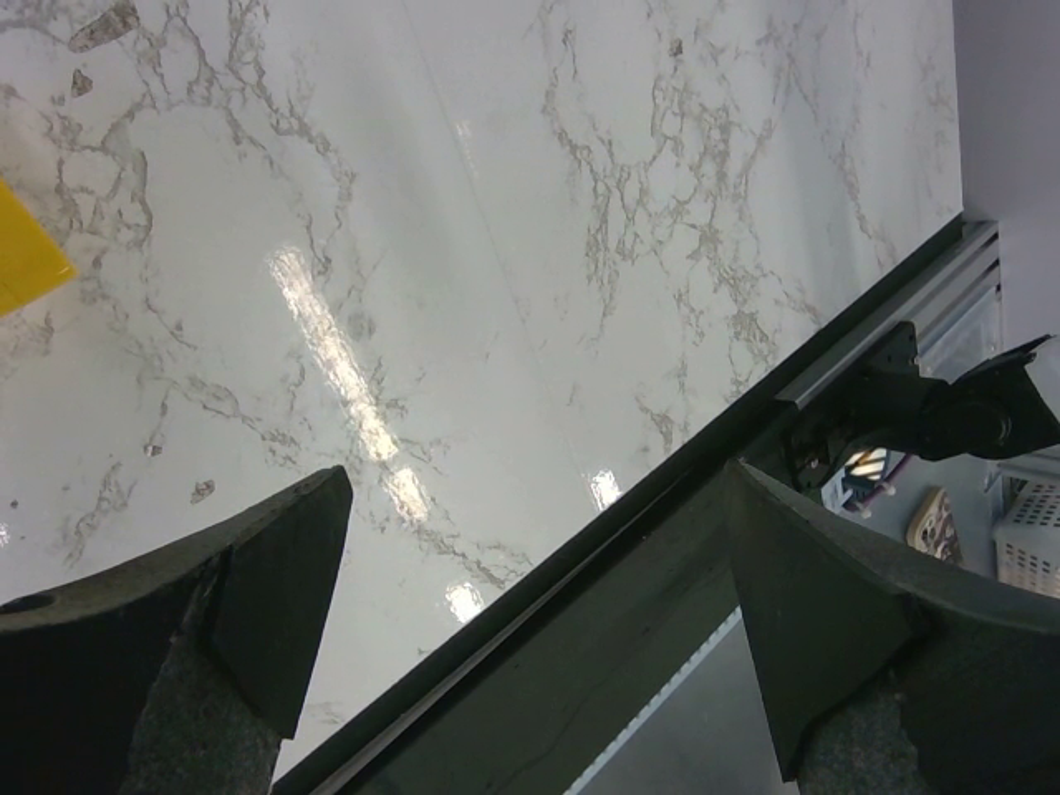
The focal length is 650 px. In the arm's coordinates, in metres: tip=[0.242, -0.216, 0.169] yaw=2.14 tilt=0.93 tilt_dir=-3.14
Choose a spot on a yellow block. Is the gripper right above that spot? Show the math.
Yellow block: at (35, 265)
Going straight down, the gripper lands at: (321, 402)
Gap right in the image ≈ -0.092 m
Gap up in the image ≈ 0.052 m
Image right, in the arm's axes = (cos(yaw), sin(yaw)) = (cos(2.14), sin(2.14)) = (-0.539, 0.842)
Image up, in the arm's axes = (-sin(yaw), cos(yaw)) = (-0.842, -0.539)
Move = gap right × image right + gap up × image up = -0.092 × (-0.539, 0.842) + 0.052 × (-0.842, -0.539) = (0.006, -0.105) m
New position = tip + move = (0.242, -0.216) + (0.006, -0.105) = (0.248, -0.321) m
Distance to move = √(0.006² + (-0.105)²) = 0.105 m
Lined up (within 0.02 m)? 0.105 ≥ 0.02, so no
